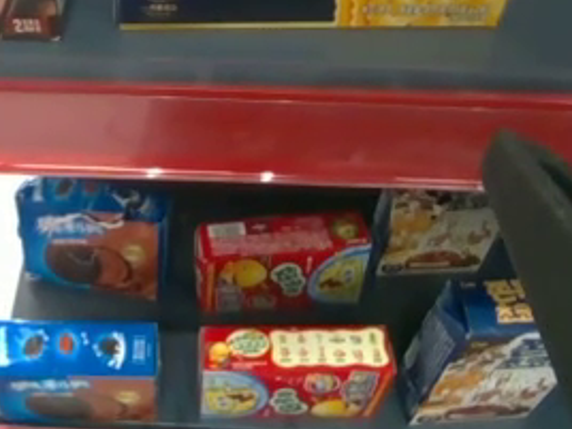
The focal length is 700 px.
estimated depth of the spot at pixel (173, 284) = 654 mm
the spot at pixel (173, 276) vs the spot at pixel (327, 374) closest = the spot at pixel (327, 374)
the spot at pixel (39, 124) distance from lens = 275 mm
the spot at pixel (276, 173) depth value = 299 mm
